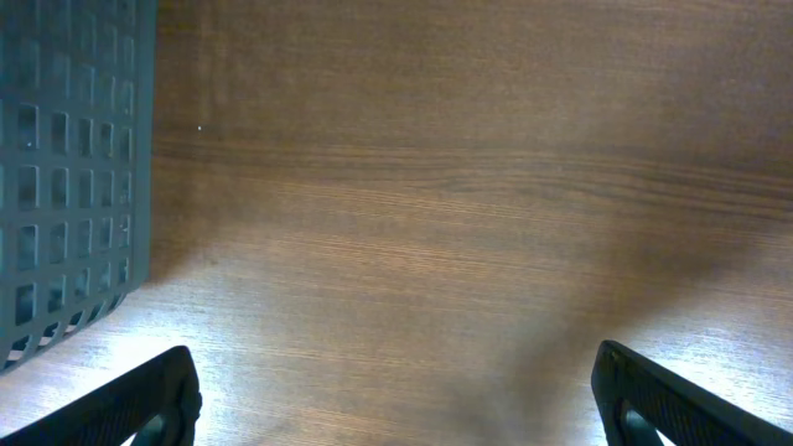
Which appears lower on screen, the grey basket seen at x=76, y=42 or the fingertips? the fingertips
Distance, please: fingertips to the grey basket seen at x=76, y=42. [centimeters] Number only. 31.8
